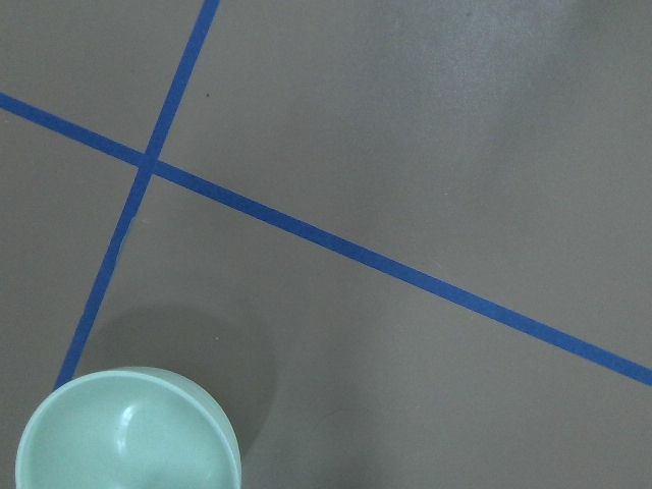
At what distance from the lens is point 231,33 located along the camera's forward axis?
0.991 feet

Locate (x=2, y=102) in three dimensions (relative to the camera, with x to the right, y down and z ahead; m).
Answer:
(-0.220, -0.096, 0.318)

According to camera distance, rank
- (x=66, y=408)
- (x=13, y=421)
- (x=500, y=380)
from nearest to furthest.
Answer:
(x=66, y=408) → (x=500, y=380) → (x=13, y=421)

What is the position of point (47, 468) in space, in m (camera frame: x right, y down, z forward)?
(-0.170, 0.137, 0.284)

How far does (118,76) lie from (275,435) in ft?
0.86

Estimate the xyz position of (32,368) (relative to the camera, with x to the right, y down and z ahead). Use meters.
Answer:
(-0.207, 0.088, 0.329)

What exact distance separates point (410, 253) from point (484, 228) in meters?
0.05

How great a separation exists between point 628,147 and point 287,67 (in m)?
0.22

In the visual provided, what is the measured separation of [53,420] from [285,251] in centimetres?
17.1

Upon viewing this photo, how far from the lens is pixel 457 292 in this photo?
0.30 metres

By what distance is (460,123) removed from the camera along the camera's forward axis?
295mm

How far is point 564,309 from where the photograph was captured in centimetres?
29.8

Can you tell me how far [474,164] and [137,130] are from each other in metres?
0.22

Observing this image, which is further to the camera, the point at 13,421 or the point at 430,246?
the point at 13,421

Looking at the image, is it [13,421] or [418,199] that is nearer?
[418,199]

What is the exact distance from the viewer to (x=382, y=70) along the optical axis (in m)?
0.30

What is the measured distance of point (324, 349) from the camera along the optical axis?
31.2 centimetres

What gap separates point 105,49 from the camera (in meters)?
0.31

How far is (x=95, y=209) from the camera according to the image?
0.32m

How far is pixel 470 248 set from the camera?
300 mm

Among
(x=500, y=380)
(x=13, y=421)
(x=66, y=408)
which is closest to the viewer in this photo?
(x=66, y=408)

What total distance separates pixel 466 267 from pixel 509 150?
0.08 meters

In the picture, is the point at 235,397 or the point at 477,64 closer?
the point at 477,64
